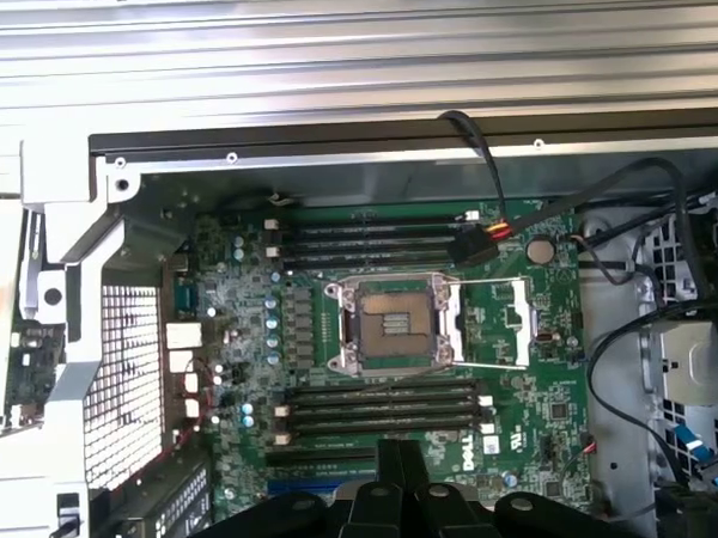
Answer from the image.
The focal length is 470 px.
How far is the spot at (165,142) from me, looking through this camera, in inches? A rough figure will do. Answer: About 8 inches.
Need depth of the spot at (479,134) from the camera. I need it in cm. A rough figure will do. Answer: About 21 centimeters.
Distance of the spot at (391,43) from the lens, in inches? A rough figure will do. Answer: About 15 inches.
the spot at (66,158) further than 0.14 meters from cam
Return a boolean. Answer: True
